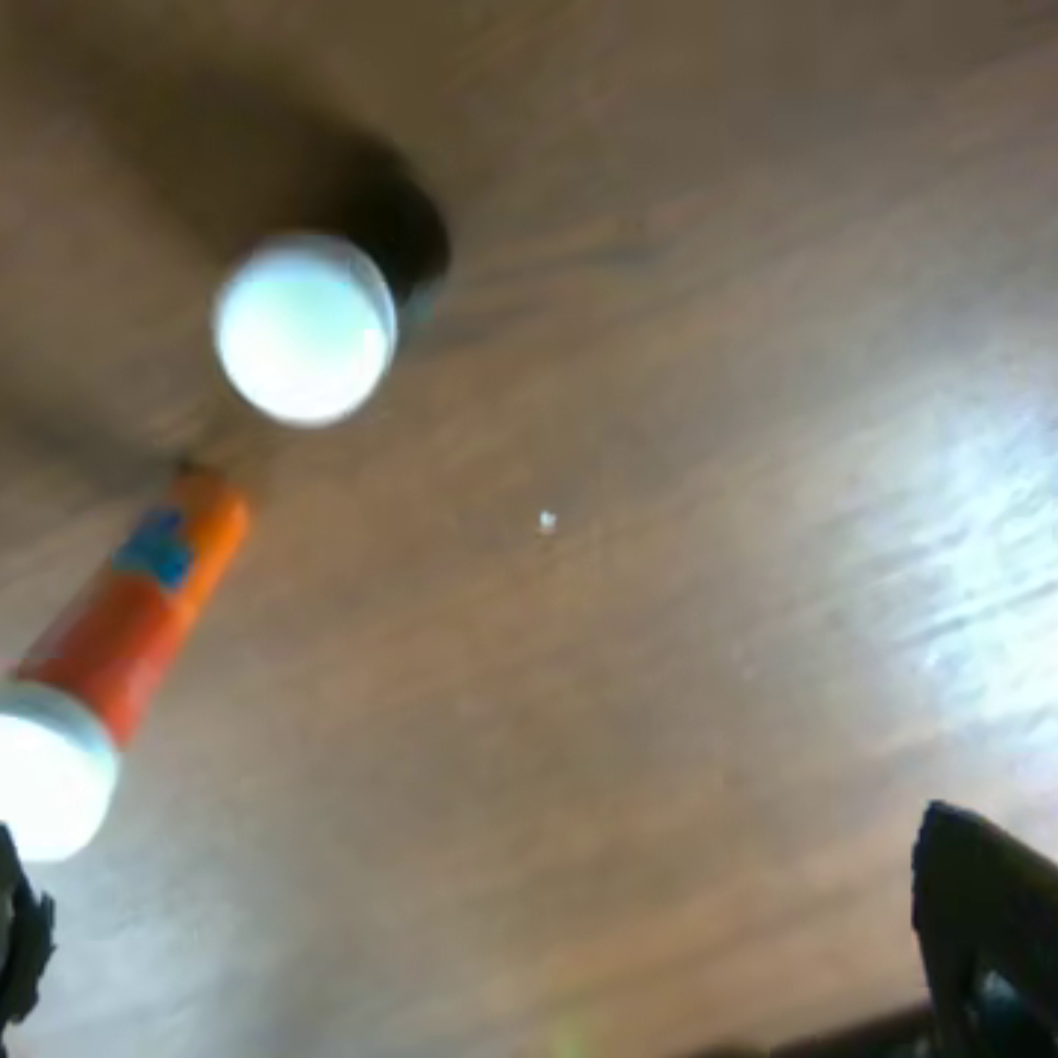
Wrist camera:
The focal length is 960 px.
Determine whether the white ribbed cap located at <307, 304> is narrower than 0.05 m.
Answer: yes
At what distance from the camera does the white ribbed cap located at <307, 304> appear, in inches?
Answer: About 6.4 in from the camera.
